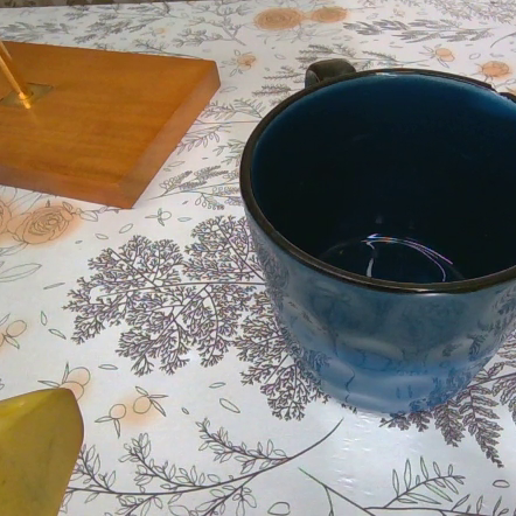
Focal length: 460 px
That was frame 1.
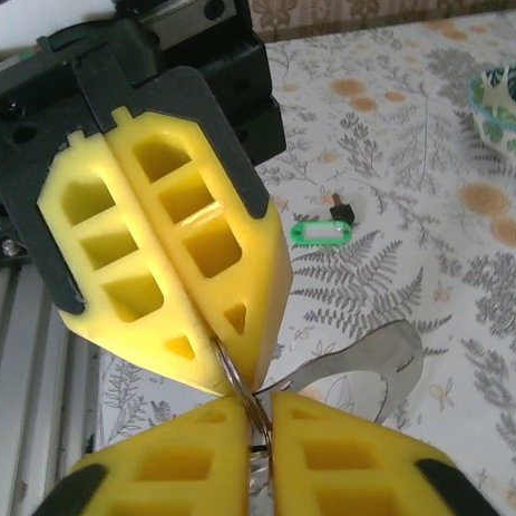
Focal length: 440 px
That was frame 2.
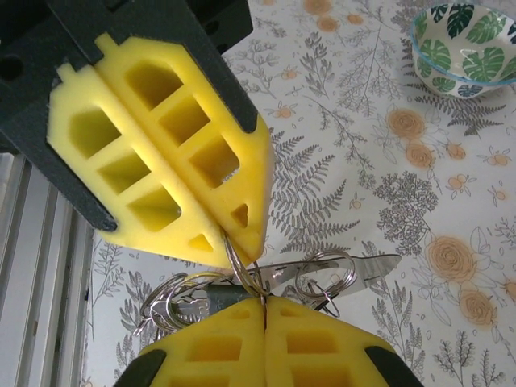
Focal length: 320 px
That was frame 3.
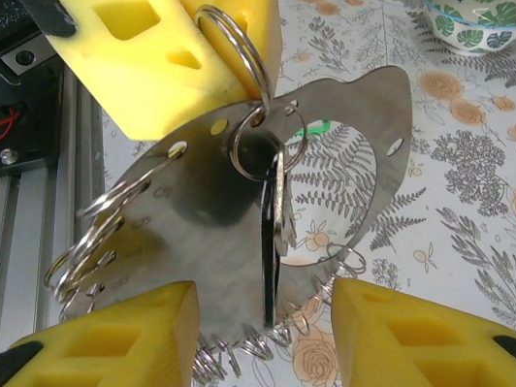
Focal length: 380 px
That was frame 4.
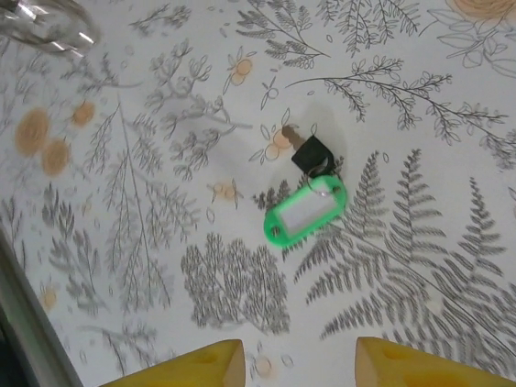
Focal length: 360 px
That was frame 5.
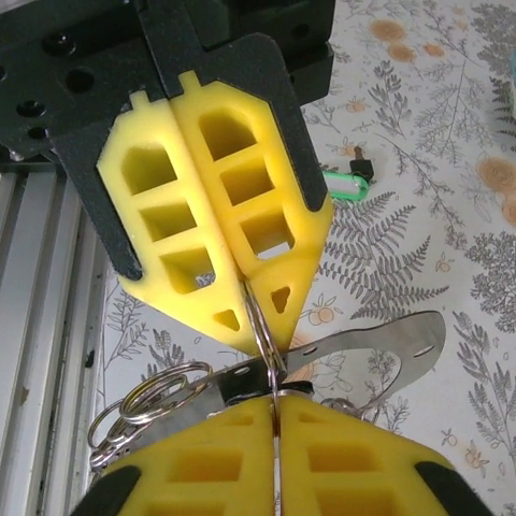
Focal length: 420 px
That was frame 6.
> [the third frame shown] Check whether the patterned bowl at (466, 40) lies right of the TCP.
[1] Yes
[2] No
1
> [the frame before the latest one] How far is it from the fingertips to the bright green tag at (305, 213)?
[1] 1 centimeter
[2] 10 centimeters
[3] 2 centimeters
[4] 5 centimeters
2
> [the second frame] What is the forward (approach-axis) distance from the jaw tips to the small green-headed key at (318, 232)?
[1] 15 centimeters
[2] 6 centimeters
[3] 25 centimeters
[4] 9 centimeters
3
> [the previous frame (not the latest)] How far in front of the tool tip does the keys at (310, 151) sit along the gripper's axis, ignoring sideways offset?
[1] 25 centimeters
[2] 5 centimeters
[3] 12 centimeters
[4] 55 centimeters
3
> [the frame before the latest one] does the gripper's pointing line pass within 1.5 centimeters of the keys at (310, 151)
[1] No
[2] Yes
1
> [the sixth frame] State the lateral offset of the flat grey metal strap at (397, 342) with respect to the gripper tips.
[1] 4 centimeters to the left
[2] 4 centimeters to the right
2
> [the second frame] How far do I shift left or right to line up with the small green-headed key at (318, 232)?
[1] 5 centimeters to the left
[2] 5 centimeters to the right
2
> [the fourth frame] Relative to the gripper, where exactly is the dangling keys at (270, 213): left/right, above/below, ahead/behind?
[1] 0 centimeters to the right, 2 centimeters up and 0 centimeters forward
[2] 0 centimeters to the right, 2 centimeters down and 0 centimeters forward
1
